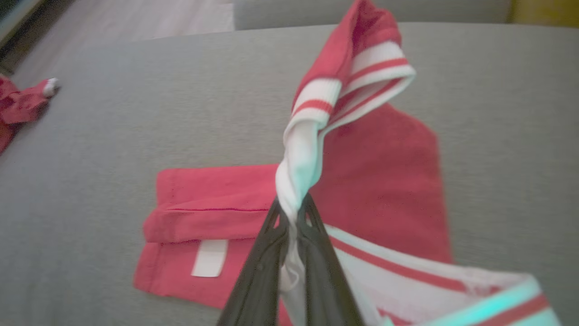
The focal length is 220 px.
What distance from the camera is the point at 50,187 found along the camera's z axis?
0.968ft

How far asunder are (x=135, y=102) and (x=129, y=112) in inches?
0.78

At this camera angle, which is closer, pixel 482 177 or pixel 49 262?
pixel 482 177

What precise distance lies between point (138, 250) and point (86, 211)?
0.332 ft

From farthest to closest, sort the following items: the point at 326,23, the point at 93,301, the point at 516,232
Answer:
the point at 326,23 > the point at 93,301 > the point at 516,232

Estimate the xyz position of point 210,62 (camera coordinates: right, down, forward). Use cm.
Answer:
(-11.7, -17.4, 32.2)

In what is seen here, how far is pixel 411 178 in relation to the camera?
0.199 meters

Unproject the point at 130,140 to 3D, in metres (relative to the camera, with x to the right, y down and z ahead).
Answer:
(-0.211, -0.054, 0.289)

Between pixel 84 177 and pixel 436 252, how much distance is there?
15.99 inches

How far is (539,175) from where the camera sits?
0.602 feet

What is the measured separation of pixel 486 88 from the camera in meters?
0.224

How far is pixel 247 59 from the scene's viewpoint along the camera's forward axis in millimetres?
308

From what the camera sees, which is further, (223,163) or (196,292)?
(223,163)

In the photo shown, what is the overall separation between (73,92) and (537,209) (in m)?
0.648

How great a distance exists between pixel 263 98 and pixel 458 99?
210mm

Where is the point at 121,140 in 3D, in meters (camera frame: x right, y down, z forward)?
(-0.225, -0.054, 0.292)

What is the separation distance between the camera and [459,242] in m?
0.176

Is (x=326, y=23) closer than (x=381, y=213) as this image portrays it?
No

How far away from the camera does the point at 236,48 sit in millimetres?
326

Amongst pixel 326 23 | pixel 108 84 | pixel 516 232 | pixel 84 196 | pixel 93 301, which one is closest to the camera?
pixel 516 232

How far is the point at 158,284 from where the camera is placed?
0.687ft

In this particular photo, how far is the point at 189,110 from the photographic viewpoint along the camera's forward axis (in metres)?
0.286

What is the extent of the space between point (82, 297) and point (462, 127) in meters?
0.435
